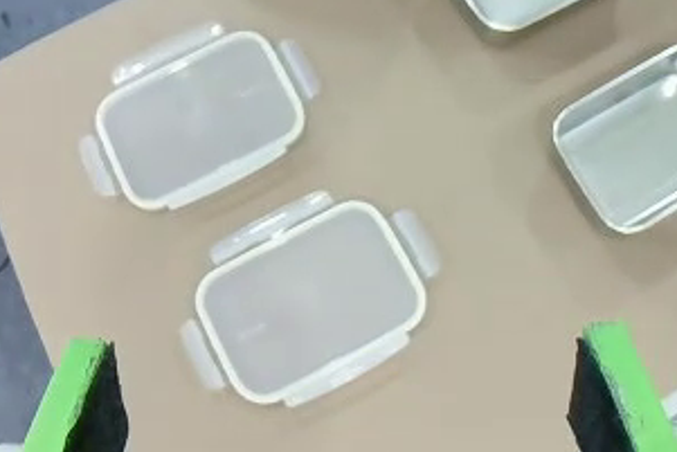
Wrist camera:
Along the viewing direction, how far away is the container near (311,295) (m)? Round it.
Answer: 0.71 metres.
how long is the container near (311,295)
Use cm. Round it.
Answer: 24 centimetres.
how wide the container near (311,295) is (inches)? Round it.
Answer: 7 inches.
